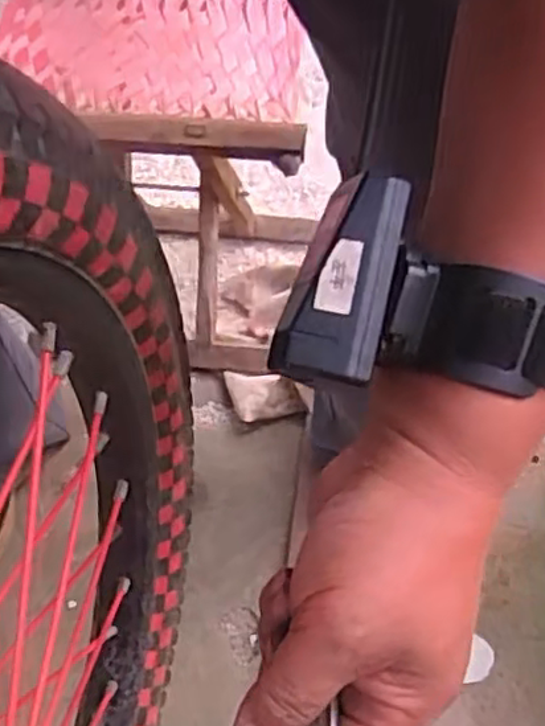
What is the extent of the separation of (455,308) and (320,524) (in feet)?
0.270

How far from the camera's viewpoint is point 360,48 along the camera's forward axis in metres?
0.434

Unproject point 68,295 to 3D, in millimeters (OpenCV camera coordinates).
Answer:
(-70, -20, 275)

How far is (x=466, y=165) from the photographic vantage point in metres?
0.280

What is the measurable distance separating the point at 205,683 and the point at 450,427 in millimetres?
526

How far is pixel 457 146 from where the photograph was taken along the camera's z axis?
0.289 meters

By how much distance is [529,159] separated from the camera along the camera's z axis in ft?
0.864

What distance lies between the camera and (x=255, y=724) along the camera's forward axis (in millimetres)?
255

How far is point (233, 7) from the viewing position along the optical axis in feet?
2.752

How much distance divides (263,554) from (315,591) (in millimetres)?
520

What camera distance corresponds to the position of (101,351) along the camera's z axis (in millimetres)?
320

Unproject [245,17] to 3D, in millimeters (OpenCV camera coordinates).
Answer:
(-28, -316, 834)

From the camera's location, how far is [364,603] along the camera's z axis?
0.791 feet

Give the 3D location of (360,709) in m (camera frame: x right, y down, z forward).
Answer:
(0.031, 0.121, 0.258)

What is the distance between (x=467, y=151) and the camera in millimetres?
281

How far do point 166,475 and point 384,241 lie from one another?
19.2 centimetres
